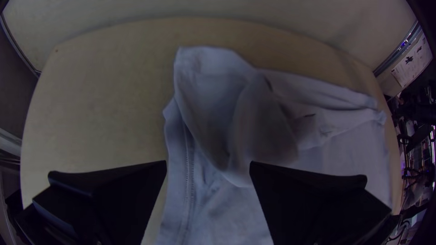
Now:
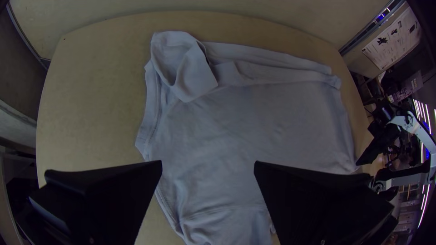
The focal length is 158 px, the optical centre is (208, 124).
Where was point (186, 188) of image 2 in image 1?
out of view
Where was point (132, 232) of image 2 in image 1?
on the gripper
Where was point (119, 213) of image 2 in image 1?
on the gripper
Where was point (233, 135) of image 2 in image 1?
hidden
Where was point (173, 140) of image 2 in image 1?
[216, 241]
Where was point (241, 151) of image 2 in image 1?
hidden
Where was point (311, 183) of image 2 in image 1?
on the gripper
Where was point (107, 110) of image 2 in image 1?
hidden
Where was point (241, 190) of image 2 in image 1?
out of view
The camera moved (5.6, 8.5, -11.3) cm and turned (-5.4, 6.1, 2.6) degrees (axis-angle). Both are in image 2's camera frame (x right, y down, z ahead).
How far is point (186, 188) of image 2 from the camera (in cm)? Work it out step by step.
In image 1: out of view, so can't triangulate
Estimated depth ≈ 23.6 cm
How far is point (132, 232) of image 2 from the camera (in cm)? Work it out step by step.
In image 1: it moves with the camera, so can't triangulate
Estimated depth ≈ 6.1 cm
